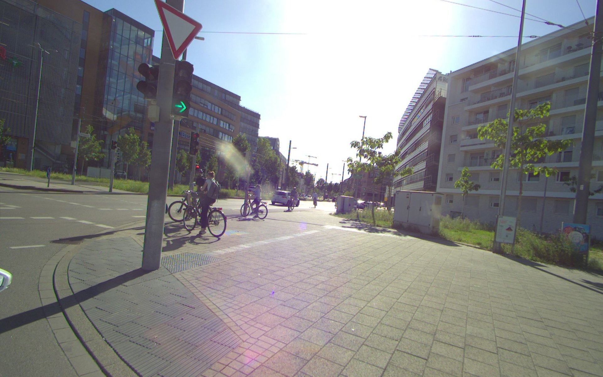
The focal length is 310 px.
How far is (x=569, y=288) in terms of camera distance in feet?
20.9

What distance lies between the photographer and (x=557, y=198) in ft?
108

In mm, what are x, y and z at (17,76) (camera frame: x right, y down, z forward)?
(-40438, -16359, 43891)

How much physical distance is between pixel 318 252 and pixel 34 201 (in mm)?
10961

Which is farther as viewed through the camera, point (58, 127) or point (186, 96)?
point (58, 127)

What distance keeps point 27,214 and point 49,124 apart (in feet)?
167

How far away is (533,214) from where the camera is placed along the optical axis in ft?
114

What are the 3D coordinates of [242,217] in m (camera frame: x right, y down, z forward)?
(-2.92, 0.96, 15.15)

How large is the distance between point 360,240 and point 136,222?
7.36 metres

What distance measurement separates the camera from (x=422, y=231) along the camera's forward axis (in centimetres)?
1435

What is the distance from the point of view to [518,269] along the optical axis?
7.94 metres

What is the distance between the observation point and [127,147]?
4043cm

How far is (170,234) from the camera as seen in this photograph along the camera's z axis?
26.4ft

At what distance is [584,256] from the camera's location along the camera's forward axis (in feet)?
30.0

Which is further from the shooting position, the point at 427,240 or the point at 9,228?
the point at 427,240

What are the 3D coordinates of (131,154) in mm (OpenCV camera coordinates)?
(-22083, -5285, 39861)

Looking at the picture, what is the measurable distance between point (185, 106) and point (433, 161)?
48311 millimetres

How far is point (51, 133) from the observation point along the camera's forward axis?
47.8m

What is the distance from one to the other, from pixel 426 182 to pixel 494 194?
13.3m

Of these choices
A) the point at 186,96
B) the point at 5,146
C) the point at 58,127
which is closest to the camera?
the point at 186,96

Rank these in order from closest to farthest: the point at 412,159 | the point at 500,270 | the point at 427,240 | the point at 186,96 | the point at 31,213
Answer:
1. the point at 186,96
2. the point at 500,270
3. the point at 31,213
4. the point at 427,240
5. the point at 412,159

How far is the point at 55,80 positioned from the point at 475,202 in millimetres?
65844

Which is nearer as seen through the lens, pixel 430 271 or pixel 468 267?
pixel 430 271
